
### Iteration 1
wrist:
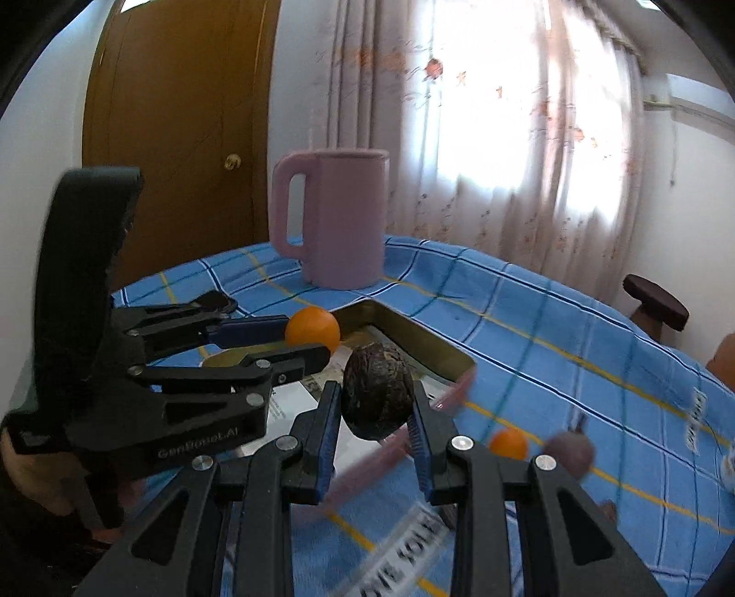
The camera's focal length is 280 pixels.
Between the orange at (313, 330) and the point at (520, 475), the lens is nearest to the point at (520, 475).
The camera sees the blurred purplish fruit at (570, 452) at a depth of 15.1cm.
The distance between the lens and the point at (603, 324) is 29.0cm.

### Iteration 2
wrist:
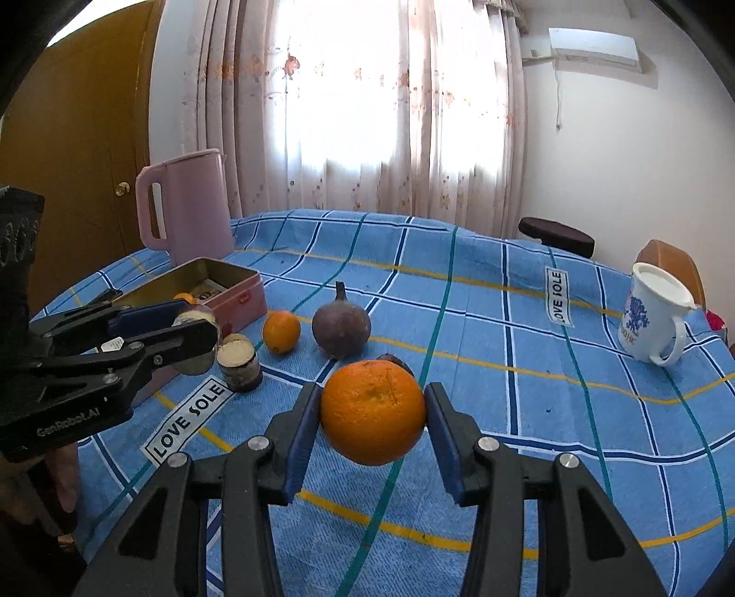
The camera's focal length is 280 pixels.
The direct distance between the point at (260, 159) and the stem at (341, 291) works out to 99.9cm.
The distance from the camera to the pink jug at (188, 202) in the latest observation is 39.6cm.
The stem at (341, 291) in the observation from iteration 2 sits 24.6cm from the camera.

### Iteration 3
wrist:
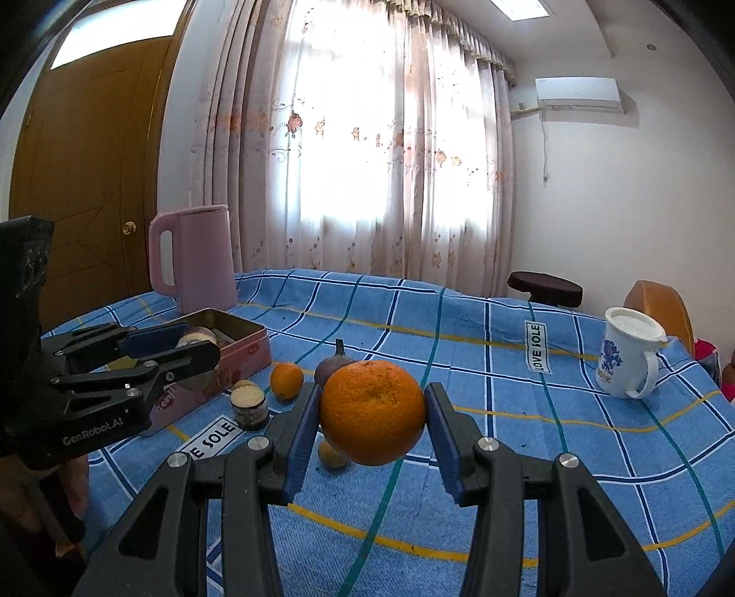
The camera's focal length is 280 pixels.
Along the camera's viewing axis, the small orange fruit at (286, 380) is 26.6cm out.
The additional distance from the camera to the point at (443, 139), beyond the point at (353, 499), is 136.3cm.
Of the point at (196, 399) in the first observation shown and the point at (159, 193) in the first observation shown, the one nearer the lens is the point at (196, 399) in the first observation shown.
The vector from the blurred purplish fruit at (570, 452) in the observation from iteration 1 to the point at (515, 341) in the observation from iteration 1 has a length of 19.6cm.
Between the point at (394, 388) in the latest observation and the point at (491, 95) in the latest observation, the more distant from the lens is the point at (491, 95) in the latest observation.
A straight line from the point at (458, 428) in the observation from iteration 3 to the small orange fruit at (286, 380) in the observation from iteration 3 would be 21.7cm long.
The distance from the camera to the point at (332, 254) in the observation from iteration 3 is 137.1cm.
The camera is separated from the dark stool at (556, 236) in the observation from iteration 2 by 155.5cm.
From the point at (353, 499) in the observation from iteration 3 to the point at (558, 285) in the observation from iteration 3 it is 209.8cm.
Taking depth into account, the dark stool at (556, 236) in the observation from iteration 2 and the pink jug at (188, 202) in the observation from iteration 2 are 199.2cm apart.
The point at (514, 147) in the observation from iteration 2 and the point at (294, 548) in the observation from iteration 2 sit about 254.1cm from each other.
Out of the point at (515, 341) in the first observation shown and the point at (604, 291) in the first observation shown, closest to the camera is the point at (515, 341) in the first observation shown.
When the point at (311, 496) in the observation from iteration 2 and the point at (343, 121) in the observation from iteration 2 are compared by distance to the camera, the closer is the point at (311, 496) in the observation from iteration 2.
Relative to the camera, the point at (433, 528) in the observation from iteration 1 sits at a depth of 14.6cm.
